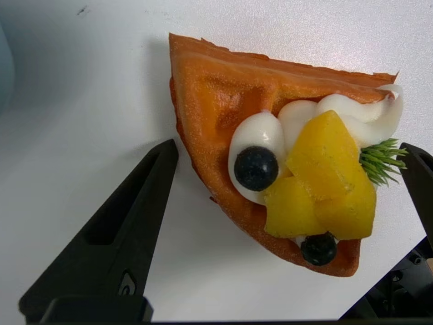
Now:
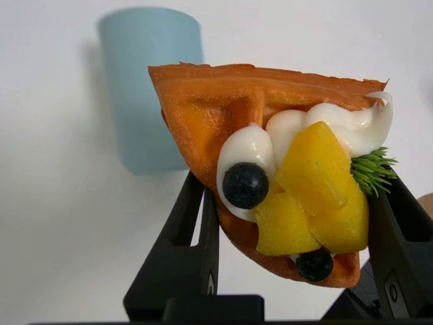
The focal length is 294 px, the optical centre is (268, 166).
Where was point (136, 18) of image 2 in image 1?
out of view
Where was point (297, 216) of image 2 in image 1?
moved
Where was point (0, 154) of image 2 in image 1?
out of view
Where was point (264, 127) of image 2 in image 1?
moved
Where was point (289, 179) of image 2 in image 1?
moved
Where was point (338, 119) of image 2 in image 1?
moved
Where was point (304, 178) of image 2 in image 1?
moved
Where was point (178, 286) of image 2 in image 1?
on the gripper
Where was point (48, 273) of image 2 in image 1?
out of view
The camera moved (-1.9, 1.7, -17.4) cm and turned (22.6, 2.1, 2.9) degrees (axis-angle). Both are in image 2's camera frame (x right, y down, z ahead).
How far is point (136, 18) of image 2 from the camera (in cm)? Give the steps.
Same point in image 1: out of view, so can't triangulate
Depth by eye ≈ 18.0 cm
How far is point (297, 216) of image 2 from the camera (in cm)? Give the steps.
Same point in image 1: it moved, so can't triangulate
Depth by eye ≈ 9.0 cm
